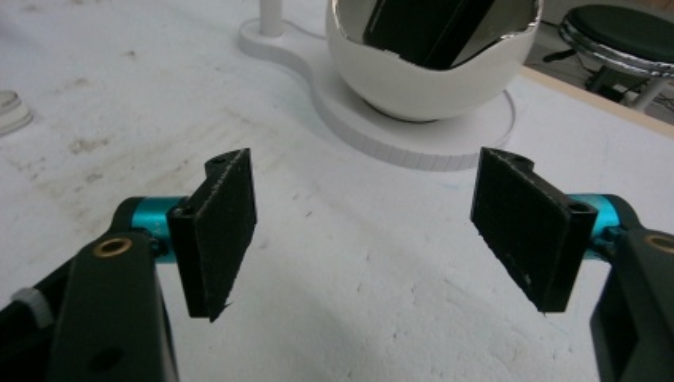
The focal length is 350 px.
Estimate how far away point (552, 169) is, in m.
0.257
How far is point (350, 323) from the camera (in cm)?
16.2
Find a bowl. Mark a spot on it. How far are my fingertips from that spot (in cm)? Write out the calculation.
Where the fingertips would meet: at (363, 210), depth ≈ 11.2 cm
Bowl: at (429, 78), depth ≈ 19.3 cm
Ahead = object depth − fingertip depth = 19.3 − 11.2 = 8.1 cm
Right of the fingertips ≈ 4.3 cm
Down from the fingertips ≈ -6.9 cm
Straight-line distance = √(ahead² + right² + down²) = √(8.1² + 4.3² + (-6.9)²) = 11.5 cm
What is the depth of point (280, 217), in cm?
19.7
